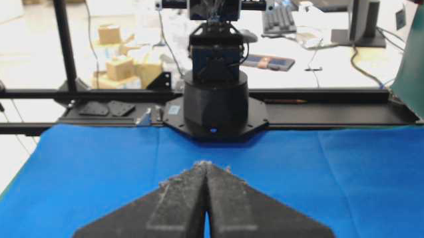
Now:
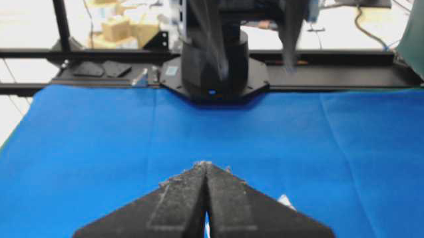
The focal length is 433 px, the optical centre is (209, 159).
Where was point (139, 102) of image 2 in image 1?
[142, 140]
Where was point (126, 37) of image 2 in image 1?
[129, 77]
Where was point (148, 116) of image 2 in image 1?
[151, 153]
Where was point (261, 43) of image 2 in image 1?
[260, 83]
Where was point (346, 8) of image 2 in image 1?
[342, 49]
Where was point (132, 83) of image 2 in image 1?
[136, 122]
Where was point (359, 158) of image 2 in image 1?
[357, 194]
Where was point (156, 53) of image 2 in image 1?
[159, 93]
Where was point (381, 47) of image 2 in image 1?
[377, 85]
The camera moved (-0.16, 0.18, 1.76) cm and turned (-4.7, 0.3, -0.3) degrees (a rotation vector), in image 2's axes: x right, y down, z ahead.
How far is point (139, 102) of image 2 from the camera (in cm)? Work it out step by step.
In image 1: (142, 140)
Lens distortion: small
Corrected for the turn = (142, 140) rotated by (4.7, -0.3, 0.3) degrees = (139, 104)
Shift in y = 104 - 102 = 2 px, too small to triangulate
Estimated depth ≈ 74.3 cm
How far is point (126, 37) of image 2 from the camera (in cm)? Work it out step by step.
In image 1: (129, 77)
Lens distortion: small
Corrected for the turn = (129, 77) rotated by (4.7, -0.3, 0.3) degrees = (126, 39)
Shift in y = 39 - 37 = 2 px, too small to triangulate
Estimated depth ≈ 302.4 cm
